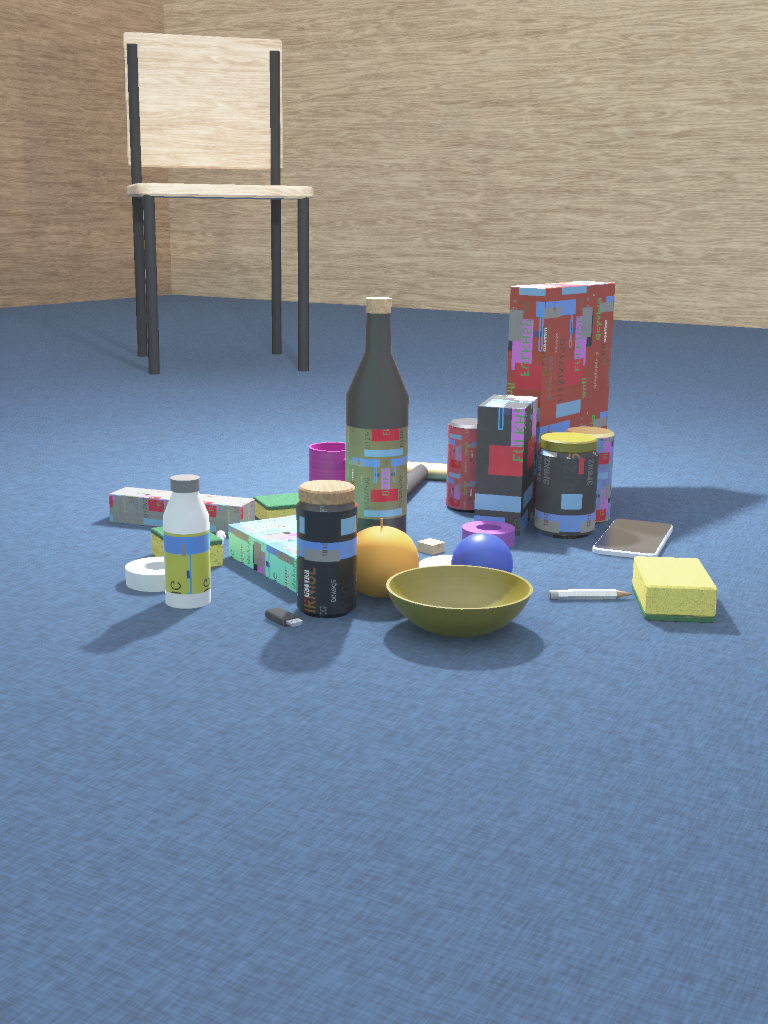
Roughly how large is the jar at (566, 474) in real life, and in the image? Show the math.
True size ≈ 13.5 cm
Edge pixels: (564, 538), (569, 432)
Size in the image = √((569 - 564)² + (538 - 432)²) = 106 px
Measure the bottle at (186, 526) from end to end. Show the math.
True size ≈ 13.8 cm
Edge pixels: (185, 474), (188, 607)
Size in the image = √((188 - 185)² + (607 - 474)²) = 133 px
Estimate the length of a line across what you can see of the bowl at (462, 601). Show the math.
True size ≈ 13.0 cm
Edge pixels: (392, 601), (528, 601)
Size in the image = 528 - 392 = 136 px
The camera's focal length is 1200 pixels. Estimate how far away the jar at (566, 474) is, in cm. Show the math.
Depth = focal length · true size / size in the image = 1200 · 13.5 / 106 = 152.8 cm
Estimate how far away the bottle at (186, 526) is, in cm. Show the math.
Depth = focal length · true size / size in the image = 1200 · 13.8 / 133 = 124.5 cm
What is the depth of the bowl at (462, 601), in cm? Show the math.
Depth = focal length · true size / size in the image = 1200 · 13.0 / 136 = 114.7 cm
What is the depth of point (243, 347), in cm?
360.9
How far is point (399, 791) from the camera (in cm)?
85.6
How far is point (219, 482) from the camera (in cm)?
181.8
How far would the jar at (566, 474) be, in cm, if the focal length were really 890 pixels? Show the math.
Depth = focal length · true size / size in the image = 890 · 13.5 / 106 = 113.3 cm
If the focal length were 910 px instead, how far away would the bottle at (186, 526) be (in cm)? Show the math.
Depth = focal length · true size / size in the image = 910 · 13.8 / 133 = 94.4 cm
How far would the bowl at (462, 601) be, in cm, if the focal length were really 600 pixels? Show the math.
Depth = focal length · true size / size in the image = 600 · 13.0 / 136 = 57.4 cm
